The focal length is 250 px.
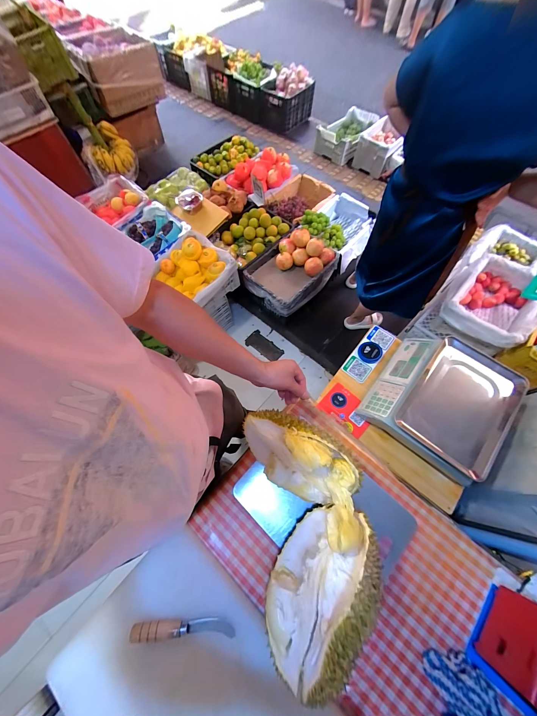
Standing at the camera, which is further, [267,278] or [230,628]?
[267,278]

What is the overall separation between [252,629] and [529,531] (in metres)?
0.70

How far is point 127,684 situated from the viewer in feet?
1.41

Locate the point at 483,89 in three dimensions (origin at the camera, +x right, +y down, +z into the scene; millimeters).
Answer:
(490, -615, 561)

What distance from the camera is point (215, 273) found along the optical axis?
1.28 metres

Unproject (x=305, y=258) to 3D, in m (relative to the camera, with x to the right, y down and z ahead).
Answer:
(0.217, -0.586, 1.453)

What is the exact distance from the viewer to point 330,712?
406 mm

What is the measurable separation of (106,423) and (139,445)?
0.05 metres

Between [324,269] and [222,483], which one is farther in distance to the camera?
[324,269]

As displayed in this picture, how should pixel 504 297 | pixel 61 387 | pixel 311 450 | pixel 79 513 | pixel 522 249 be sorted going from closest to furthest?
pixel 61 387, pixel 79 513, pixel 311 450, pixel 504 297, pixel 522 249

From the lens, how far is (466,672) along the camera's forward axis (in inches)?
17.02

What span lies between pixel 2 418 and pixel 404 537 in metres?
0.68

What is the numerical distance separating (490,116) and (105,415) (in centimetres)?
96.8

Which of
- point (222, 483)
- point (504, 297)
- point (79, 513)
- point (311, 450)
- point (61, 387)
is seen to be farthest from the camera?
point (504, 297)

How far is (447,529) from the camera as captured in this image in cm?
53.3

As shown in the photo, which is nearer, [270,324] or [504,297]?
[504,297]

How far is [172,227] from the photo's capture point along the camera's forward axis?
144.1 centimetres

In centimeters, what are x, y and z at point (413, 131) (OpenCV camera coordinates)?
(43.5, -68.3, 73.9)

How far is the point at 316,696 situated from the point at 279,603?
0.10m

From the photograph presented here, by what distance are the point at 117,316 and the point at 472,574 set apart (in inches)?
31.00

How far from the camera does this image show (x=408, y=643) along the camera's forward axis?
1.534ft

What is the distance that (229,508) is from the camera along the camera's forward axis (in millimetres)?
545

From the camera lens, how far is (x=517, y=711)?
17.04 inches
